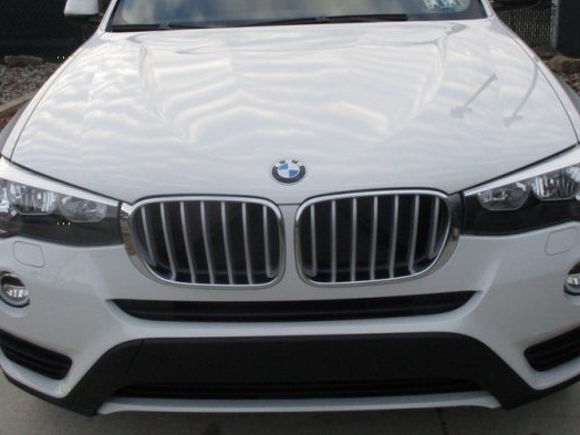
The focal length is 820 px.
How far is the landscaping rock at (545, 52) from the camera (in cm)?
1074.2
